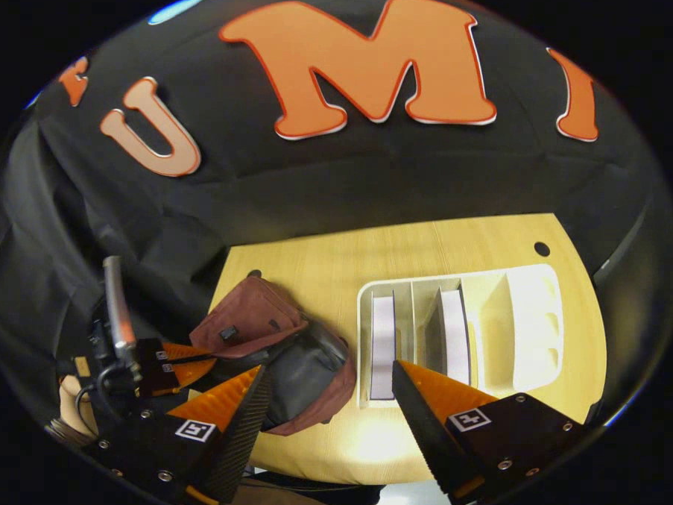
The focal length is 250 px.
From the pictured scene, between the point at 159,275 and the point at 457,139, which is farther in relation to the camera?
the point at 159,275

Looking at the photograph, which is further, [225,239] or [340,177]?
[225,239]

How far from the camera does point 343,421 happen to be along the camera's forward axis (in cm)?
39.7

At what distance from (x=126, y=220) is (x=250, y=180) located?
490 millimetres

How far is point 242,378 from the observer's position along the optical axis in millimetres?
117

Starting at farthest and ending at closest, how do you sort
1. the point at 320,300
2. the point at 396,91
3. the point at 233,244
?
1. the point at 233,244
2. the point at 320,300
3. the point at 396,91

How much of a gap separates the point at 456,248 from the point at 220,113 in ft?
2.124

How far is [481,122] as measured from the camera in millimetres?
312

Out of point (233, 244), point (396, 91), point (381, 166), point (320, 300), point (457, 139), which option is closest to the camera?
point (396, 91)

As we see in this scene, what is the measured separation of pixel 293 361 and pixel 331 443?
0.246 meters

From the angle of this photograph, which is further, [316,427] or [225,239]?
[225,239]

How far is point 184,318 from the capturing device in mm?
661

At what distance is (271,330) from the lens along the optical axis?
0.480 m

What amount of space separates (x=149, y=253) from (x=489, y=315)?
3.337 ft

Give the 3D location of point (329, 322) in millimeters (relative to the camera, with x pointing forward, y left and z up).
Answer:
(555, 16, -192)

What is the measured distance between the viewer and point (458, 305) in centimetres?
29.1

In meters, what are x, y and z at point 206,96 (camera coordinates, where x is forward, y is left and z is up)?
(0.280, 0.212, 0.310)

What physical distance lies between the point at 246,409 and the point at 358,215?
0.584 metres

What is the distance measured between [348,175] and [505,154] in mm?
356

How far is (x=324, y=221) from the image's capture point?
650mm

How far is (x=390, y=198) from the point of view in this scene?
552 mm

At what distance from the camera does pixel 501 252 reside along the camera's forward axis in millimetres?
545

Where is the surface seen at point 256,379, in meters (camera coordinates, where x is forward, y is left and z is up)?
(0.119, 0.047, -0.086)
